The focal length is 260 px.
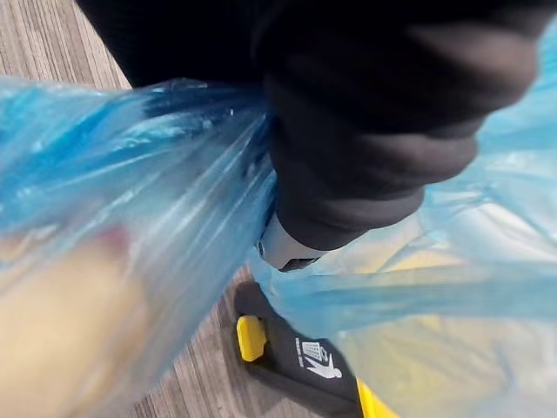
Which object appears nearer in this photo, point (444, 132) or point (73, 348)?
point (444, 132)

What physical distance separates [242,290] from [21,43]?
646mm

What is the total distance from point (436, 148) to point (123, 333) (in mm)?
150

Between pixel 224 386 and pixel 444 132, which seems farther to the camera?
pixel 224 386

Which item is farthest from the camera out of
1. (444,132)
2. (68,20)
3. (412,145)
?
(68,20)

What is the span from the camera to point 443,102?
1.78 inches

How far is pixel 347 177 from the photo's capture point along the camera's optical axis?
11.6 cm

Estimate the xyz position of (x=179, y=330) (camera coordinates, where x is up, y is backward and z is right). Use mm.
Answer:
(-64, -150, -60)

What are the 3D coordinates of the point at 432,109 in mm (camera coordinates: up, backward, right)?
(19, -47, 26)

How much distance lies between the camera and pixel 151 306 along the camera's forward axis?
0.12 meters

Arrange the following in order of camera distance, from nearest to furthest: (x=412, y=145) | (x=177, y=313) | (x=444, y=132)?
(x=444, y=132)
(x=412, y=145)
(x=177, y=313)

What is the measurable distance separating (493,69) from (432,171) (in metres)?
0.07

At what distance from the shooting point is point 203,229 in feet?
0.39

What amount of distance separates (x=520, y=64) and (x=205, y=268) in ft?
0.52

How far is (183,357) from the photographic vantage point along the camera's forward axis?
57.5cm

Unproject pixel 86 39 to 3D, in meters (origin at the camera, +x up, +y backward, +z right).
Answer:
(0.356, -0.523, -0.395)

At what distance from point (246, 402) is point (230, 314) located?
226mm

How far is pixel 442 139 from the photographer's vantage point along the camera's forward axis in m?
0.08

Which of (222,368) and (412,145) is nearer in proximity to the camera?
(412,145)

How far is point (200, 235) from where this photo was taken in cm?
12.5

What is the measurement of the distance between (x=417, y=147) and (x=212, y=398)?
2.322 ft

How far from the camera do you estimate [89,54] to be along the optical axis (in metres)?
0.52

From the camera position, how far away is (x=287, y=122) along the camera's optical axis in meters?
0.07
